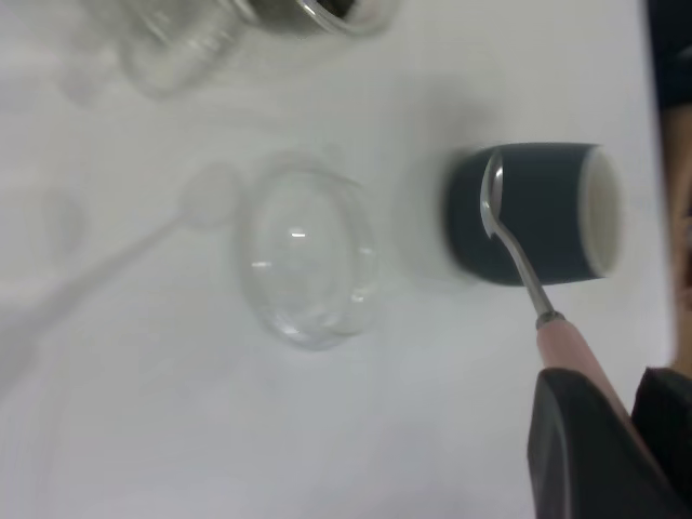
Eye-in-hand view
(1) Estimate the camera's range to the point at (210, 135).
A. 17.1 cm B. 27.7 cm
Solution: B
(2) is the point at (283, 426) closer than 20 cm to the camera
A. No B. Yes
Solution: A
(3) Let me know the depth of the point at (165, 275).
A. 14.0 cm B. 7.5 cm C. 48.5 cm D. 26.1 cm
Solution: D
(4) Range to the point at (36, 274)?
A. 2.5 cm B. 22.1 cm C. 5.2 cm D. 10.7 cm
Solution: B
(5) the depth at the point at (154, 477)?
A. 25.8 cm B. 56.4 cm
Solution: A
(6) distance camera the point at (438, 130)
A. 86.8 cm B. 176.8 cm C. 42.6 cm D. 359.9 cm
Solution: C
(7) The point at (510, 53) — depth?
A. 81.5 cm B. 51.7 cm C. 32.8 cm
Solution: B
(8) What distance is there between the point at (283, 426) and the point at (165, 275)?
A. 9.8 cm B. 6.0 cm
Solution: A
